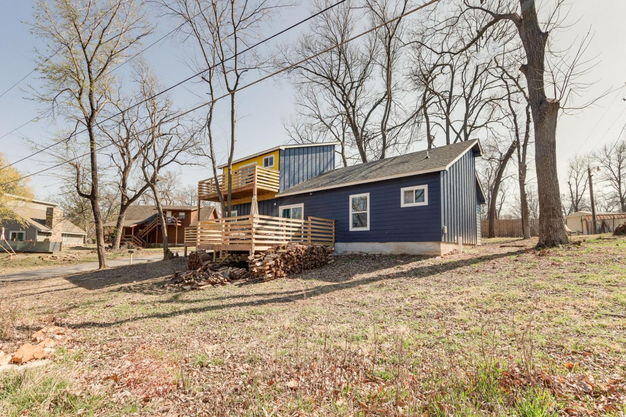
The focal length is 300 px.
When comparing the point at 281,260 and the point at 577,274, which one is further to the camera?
the point at 281,260

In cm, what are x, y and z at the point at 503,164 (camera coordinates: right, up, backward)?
(1436, 332, -2266)

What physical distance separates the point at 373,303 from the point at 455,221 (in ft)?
26.8

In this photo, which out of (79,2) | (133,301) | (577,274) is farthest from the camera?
(79,2)

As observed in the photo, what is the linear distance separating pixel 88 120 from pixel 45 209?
31.6 meters

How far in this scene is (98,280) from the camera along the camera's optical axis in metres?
12.4

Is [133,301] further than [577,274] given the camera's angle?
Yes

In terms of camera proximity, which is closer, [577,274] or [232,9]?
[577,274]

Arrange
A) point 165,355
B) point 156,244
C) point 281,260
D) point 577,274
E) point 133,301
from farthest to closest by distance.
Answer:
1. point 156,244
2. point 281,260
3. point 133,301
4. point 577,274
5. point 165,355

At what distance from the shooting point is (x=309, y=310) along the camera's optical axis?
6.37 metres

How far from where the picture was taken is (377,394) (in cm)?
304

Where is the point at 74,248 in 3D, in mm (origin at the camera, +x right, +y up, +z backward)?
(-25737, -4348, -32406)

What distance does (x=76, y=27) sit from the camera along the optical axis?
1398 cm

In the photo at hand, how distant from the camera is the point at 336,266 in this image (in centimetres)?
1210

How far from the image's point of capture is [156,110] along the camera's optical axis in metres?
19.1

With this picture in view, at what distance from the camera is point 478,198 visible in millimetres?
16906

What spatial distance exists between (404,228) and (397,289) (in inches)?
208

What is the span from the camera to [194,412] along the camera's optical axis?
9.62 feet

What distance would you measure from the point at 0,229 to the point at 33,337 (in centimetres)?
3668

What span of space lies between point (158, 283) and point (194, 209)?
28194 mm

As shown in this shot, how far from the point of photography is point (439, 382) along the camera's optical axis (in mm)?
3064

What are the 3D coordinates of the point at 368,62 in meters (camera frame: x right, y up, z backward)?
(4.60, 12.14, -25.05)

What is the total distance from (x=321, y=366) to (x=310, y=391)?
19.4 inches
